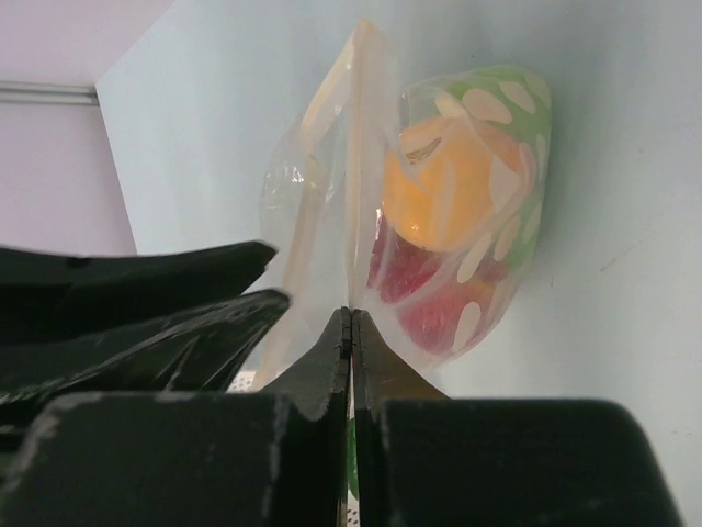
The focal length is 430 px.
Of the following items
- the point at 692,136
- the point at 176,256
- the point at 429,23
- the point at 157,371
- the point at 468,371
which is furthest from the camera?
the point at 468,371

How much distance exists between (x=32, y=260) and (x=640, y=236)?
13.96 inches

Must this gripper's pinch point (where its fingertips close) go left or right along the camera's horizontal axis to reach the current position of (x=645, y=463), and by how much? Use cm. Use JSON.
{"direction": "right", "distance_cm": 2.2}

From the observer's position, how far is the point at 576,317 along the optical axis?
1.081 feet

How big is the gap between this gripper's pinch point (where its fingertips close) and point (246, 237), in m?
0.481

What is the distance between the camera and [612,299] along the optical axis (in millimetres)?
308

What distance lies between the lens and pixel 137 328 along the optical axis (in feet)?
0.549

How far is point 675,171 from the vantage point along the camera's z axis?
0.267 metres

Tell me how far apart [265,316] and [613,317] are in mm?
267

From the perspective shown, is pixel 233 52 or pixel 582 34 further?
pixel 233 52

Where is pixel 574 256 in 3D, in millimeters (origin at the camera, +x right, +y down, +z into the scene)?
(173, -5, 320)

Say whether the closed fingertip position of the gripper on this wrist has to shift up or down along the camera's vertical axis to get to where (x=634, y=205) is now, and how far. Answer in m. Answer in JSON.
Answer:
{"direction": "up", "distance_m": 0.057}

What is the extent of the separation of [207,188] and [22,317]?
0.501 m

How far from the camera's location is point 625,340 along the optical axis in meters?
0.309

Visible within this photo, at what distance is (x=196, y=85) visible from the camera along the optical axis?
23.54 inches

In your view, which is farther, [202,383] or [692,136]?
[692,136]

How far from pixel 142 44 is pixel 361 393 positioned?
780 millimetres

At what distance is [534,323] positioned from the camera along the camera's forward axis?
35.6 cm

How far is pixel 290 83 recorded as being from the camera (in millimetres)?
476

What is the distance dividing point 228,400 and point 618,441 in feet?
0.095

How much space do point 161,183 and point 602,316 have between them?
0.695 metres

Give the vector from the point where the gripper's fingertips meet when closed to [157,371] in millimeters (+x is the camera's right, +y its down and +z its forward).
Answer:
(-77, 27, 21)

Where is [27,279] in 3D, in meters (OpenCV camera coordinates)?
(-0.132, 0.007, 0.172)

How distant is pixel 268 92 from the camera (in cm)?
50.4

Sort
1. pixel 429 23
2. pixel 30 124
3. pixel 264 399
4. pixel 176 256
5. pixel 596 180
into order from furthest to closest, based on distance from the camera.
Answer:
pixel 30 124 → pixel 429 23 → pixel 596 180 → pixel 176 256 → pixel 264 399

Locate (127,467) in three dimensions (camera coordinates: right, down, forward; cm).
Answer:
(-1.6, 1.4, 3.0)

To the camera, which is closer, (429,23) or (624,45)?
(624,45)
